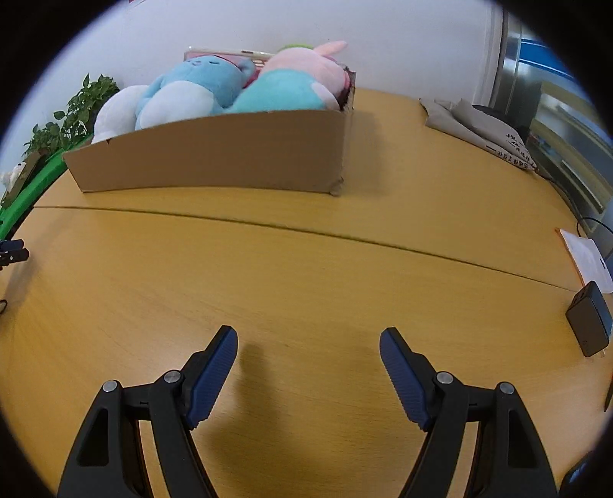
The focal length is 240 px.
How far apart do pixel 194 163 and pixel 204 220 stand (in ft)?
0.242

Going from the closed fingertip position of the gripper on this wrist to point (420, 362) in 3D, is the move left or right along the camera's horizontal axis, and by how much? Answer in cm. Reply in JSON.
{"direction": "right", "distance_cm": 4.3}

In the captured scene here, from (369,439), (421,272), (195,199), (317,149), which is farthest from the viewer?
(195,199)

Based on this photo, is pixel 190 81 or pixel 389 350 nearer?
pixel 389 350

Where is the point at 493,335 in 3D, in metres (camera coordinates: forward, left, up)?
(0.127, -0.135, -0.051)

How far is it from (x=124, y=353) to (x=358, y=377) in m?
0.154

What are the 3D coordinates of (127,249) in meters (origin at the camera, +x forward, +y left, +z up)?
(0.176, 0.173, 0.015)

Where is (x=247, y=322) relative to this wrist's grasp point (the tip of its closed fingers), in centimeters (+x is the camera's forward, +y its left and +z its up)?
(0.9, 3.8, 0.2)

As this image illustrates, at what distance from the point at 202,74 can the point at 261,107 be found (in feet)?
0.452

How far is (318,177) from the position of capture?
0.683 feet

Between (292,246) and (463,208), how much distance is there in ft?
0.634

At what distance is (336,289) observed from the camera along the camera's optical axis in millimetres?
153

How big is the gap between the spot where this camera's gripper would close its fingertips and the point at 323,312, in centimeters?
1.8

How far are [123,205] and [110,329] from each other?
0.175 m

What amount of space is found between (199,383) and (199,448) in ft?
0.210

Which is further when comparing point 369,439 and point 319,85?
point 319,85

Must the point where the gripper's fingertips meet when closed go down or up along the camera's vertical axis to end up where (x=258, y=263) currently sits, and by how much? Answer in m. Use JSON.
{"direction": "up", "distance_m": 0.038}

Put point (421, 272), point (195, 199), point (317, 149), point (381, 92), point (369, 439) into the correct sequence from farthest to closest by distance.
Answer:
point (381, 92)
point (195, 199)
point (317, 149)
point (421, 272)
point (369, 439)

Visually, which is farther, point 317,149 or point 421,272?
point 317,149

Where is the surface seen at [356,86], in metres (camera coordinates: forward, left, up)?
(0.660, -0.176, 0.650)

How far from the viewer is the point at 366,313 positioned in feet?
0.466

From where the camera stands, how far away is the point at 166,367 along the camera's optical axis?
116 millimetres

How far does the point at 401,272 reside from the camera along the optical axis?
0.530 feet

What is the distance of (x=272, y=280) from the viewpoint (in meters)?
0.157

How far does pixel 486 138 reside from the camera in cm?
36.3

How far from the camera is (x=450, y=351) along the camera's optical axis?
12.4cm

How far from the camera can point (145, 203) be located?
8.60 inches
